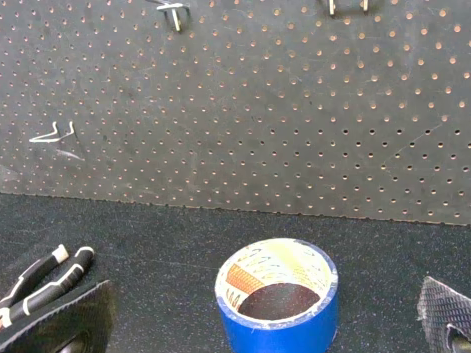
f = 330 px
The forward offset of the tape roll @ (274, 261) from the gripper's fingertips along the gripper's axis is one hundred thirty-one millimetres.
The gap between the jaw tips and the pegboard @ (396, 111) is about two hundred seventy-six millimetres.
